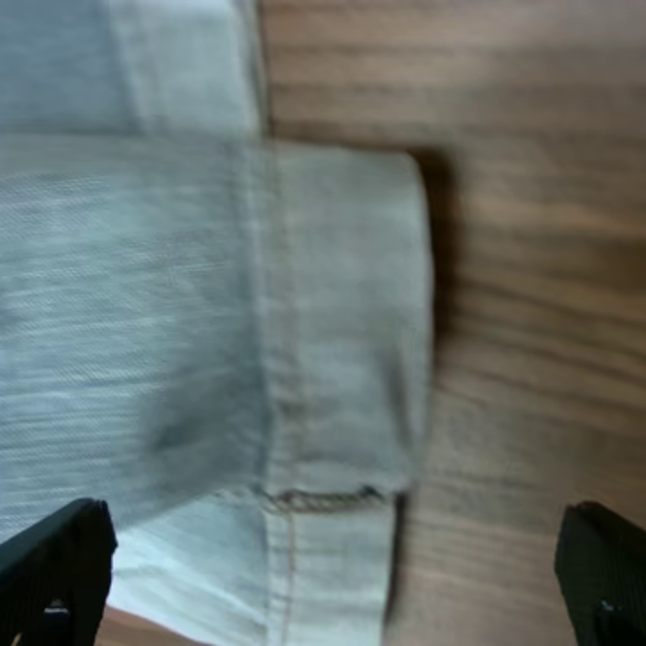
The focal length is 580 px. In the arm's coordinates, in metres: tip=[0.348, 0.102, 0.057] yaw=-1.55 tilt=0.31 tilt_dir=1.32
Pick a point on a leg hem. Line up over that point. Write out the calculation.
Leg hem: pixel (340, 323)
Spot straight below the gripper: (408, 373)
Gap right in the picture ≈ -0.019 m
Gap up in the picture ≈ 0.012 m
Picture right, in the arm's axes = (cos(yaw), sin(yaw)) = (cos(-1.55), sin(-1.55)) = (0.021, -1.000)
Picture up, in the arm's axes = (-sin(yaw), cos(yaw)) = (1.000, 0.021)
Move = gap right · picture right + gap up · picture up = -0.019 · (0.021, -1.000) + 0.012 · (1.000, 0.021) = (0.012, 0.019) m
Goal = tip + move = (0.348, 0.102) + (0.012, 0.019) = (0.360, 0.121) m
Length of the move = √(0.012² + 0.019²) = 0.022 m
Lined up before moving (within 0.02 m)? 0.022 ≥ 0.02, so no
